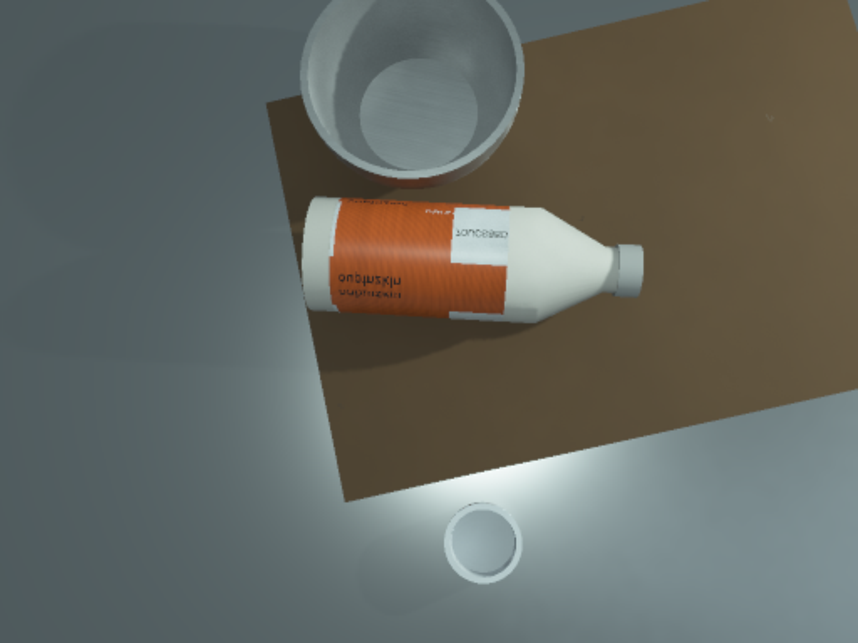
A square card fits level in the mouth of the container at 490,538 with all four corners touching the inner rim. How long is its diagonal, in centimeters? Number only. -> 4
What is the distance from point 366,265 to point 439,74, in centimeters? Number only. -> 15
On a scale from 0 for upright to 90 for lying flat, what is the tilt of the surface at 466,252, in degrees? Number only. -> 87
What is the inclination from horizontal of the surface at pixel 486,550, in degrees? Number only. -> 0
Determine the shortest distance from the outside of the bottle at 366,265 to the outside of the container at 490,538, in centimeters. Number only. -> 10
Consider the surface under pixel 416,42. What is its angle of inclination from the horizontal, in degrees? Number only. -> 54
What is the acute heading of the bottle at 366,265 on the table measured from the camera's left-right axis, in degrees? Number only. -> 4
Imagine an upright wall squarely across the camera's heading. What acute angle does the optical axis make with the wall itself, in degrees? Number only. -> 9
